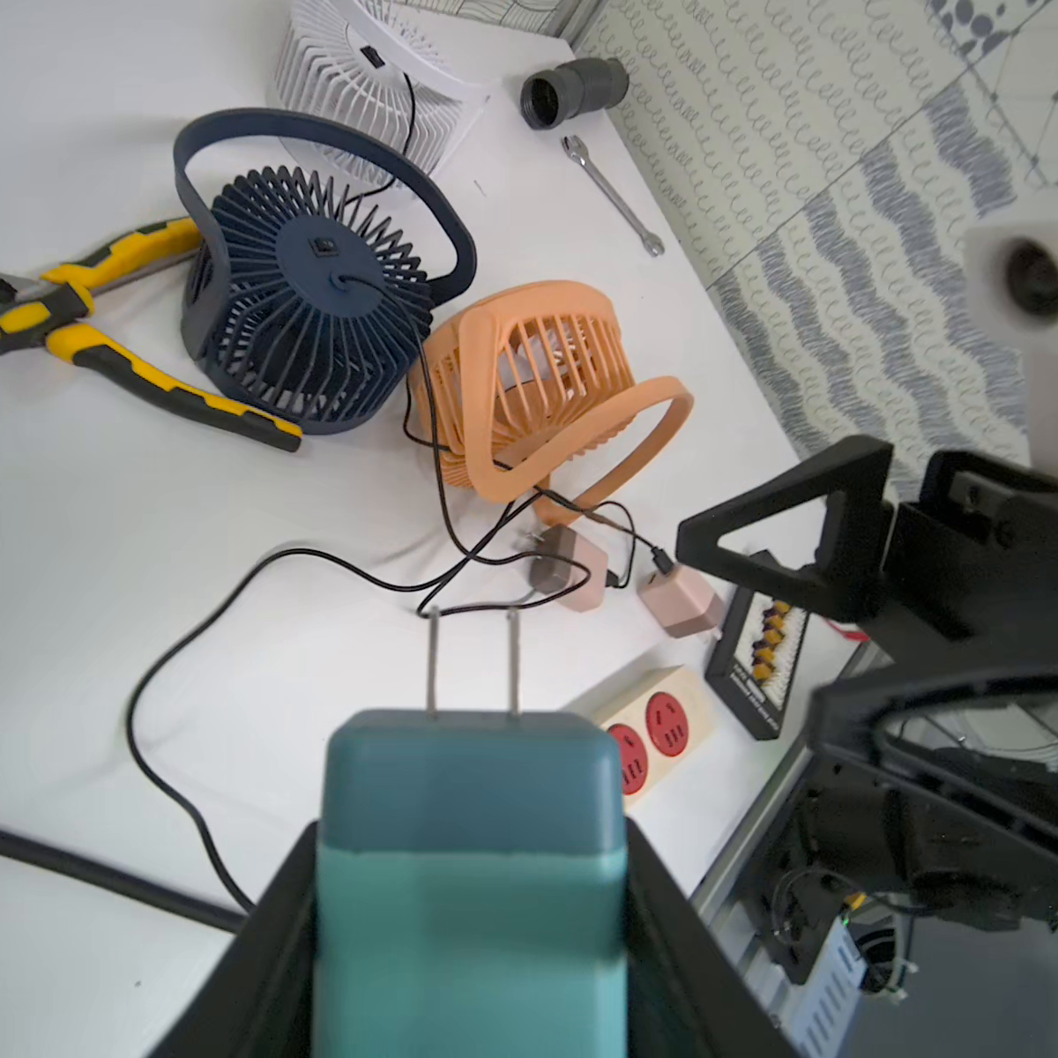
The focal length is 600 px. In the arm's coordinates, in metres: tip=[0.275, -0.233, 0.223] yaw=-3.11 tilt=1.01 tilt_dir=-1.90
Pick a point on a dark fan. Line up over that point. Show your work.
Dark fan: at (314, 299)
Where the gripper would land: (471, 852)
Error right in the picture ≈ -0.009 m
Error up in the picture ≈ 0.231 m
Picture right, in the arm's axes = (cos(yaw), sin(yaw)) = (cos(-3.11), sin(-3.11)) = (-1.000, -0.032)
Picture up, in the arm's axes = (-sin(yaw), cos(yaw)) = (0.032, -1.000)
Move = error right × picture right + error up × picture up = -0.009 × (-1.000, -0.032) + 0.231 × (0.032, -1.000) = (0.016, -0.231) m
Goal = tip + move = (0.275, -0.233) + (0.016, -0.231) = (0.291, -0.464) m
Distance to move = √(0.016² + (-0.231)²) = 0.232 m
Lined up to begin with (within 0.02 m)? 0.232 ≥ 0.02, so no
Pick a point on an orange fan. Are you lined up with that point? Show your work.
Orange fan: at (537, 394)
Where the gripper would land: (471, 852)
Error right in the picture ≈ 0.117 m
Error up in the picture ≈ 0.208 m
Picture right, in the arm's axes = (cos(yaw), sin(yaw)) = (cos(-3.11), sin(-3.11)) = (-1.000, -0.032)
Picture up, in the arm's axes = (-sin(yaw), cos(yaw)) = (0.032, -1.000)
Move = error right × picture right + error up × picture up = 0.117 × (-1.000, -0.032) + 0.208 × (0.032, -1.000) = (-0.110, -0.212) m
Goal = tip + move = (0.275, -0.233) + (-0.110, -0.212) = (0.165, -0.445) m
Distance to move = √((-0.110)² + (-0.212)²) = 0.239 m
Lined up (within 0.02 m)? 0.239 ≥ 0.02, so no
